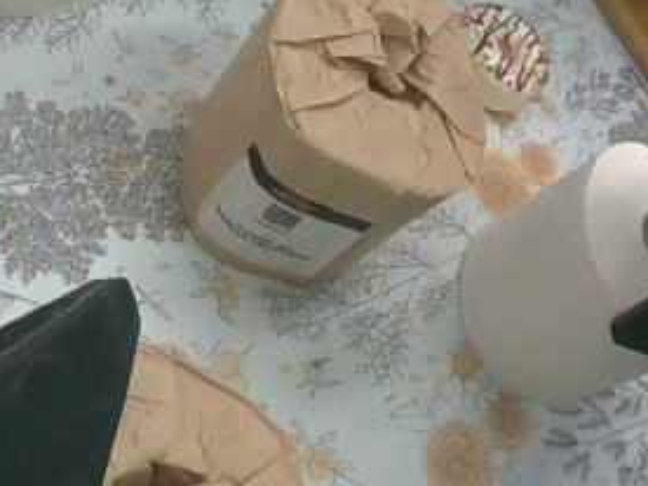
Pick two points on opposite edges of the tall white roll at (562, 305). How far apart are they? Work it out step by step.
Actual size ~ 13.5 cm
Opposite edges: (535, 397), (611, 148)
Apparent size = sqrt((611 - 535)**2 + (397 - 148)**2) = 260 px
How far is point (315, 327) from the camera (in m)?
0.436
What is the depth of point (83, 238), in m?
0.390
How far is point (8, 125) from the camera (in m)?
0.392
